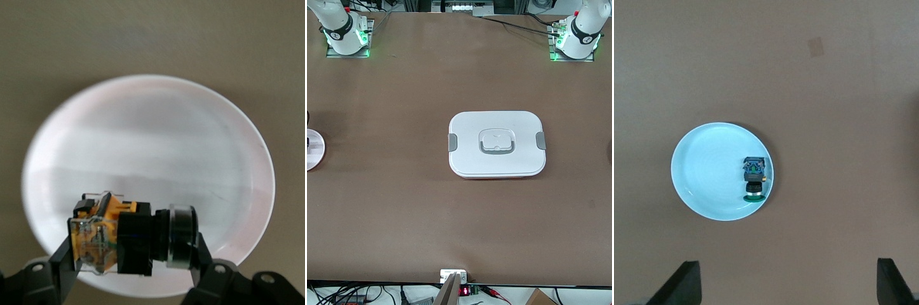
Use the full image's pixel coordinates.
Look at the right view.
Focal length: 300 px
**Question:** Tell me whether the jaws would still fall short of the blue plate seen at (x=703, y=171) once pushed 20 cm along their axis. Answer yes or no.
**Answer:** yes

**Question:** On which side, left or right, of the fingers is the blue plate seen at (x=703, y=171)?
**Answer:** My answer: left.

